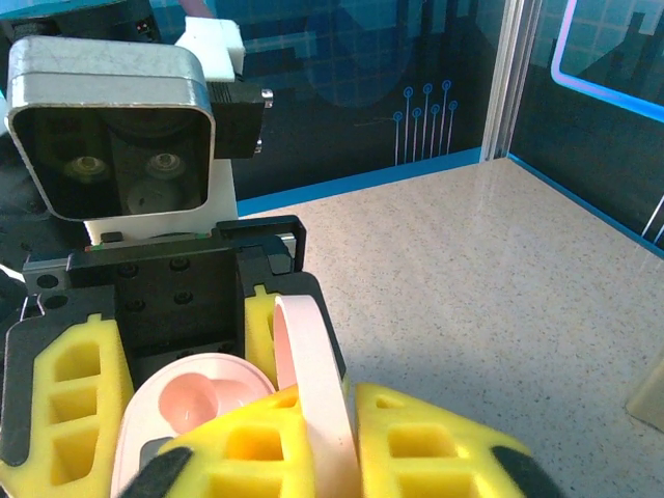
I need to know: is the spot at x=77, y=105 over 5 centimeters from the camera? (Y/N)
Answer: Y.
Camera-to-lid at x=311, y=363 range? Answer in centimeters. Number only.
Answer: 7.9
Tell me which of the spot at x=106, y=301 and the spot at x=606, y=354 sits nearer to the lens.
Answer: spot at x=106, y=301
